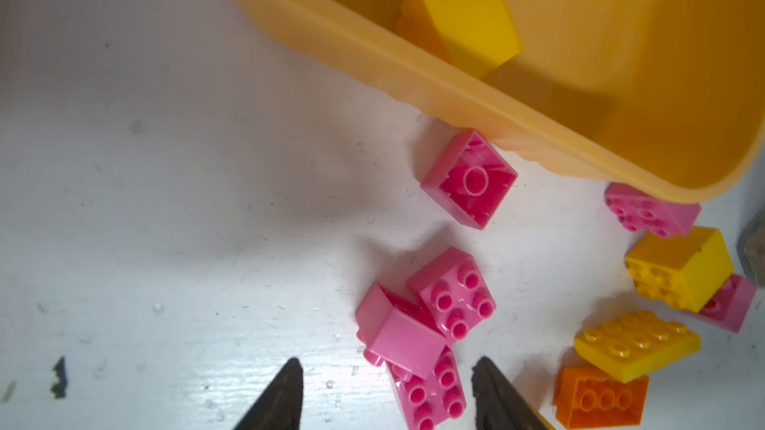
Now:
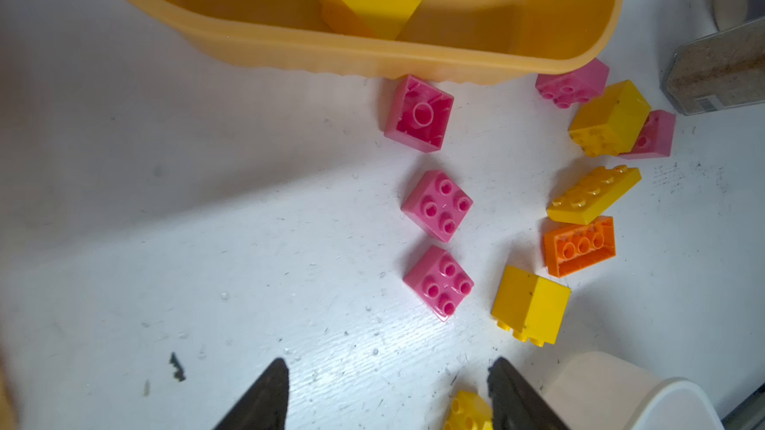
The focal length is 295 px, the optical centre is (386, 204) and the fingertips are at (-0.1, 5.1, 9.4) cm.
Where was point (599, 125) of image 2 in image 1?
[669, 268]
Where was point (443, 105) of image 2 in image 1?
[503, 179]
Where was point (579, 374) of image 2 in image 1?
out of view
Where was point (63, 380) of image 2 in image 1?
out of view
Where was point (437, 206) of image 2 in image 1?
[453, 298]
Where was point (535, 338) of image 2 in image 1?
out of view
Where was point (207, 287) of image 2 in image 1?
[142, 289]
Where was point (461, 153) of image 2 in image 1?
[499, 238]
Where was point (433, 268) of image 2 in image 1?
[426, 370]
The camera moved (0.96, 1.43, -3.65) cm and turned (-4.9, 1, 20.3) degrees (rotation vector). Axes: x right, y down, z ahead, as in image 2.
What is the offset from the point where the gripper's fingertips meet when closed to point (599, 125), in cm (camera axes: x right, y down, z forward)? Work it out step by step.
Same point in image 1: (669, 268)
Lens distortion: small
With the camera's turn undone = (669, 268) rotated by (4.9, -1, -20.3) degrees = (659, 143)
Parallax in x = 659 - 599 = 60 px
Pixels from centre = 659 - 386 = 273 px
Depth = (focal length · move right - pixels from centre · move ahead) / parallax = (295 · 0.96 - 273 · (-3.65)) / 60 = (283.2 - (-996.45)) / 60 = 1279.65 / 60 = 21.3 cm
Right of the camera ≈ 15.4 cm
Down from the camera ≈ -5.3 cm
From the fingertips = (right, down, depth) - fingertips = (15.4, -5.3, 21.3) - (-0.1, 5.1, 9.4) = (15.5, -10.4, 11.9) cm
Would the fingertips close on that exact spot? no
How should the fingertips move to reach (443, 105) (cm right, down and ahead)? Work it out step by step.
Same point in image 1: (503, 179)
Lens distortion: small
With the camera's turn undone = (503, 179) rotated by (4.9, -1, -20.3) degrees = (479, 115)
Parallax in x = 479 - 443 = 36 px
Pixels from centre = 479 - 386 = 93 px
Depth = (focal length · move right - pixels from centre · move ahead) / parallax = (295 · 0.96 - 93 · (-3.65)) / 36 = (283.2 - (-339.45)) / 36 = 622.65 / 36 = 17.3 cm
Right of the camera ≈ 3.4 cm
Down from the camera ≈ -5.4 cm
From the fingertips = (right, down, depth) - fingertips = (3.4, -5.4, 17.3) - (-0.1, 5.1, 9.4) = (3.5, -10.5, 7.9) cm
Would the fingertips close on that exact spot? no
